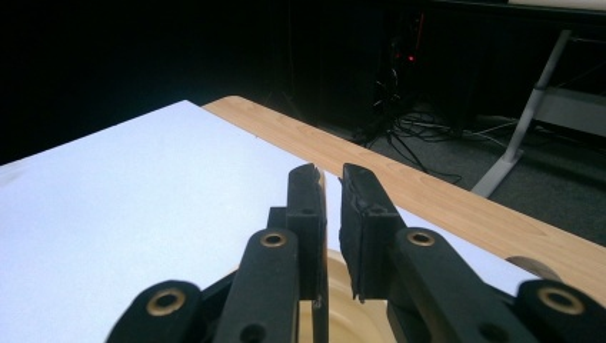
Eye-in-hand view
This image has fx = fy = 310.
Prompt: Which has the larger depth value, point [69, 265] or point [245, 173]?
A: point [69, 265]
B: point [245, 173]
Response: B

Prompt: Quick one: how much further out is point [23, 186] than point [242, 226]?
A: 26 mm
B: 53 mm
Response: B

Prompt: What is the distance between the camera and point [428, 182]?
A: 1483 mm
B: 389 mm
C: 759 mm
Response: B

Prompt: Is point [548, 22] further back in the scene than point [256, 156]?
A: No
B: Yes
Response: B

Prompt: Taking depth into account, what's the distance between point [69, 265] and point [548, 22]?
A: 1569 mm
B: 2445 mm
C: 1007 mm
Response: C

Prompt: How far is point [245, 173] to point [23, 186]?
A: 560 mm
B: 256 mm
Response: B

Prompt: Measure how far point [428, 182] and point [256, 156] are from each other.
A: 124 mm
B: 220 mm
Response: B

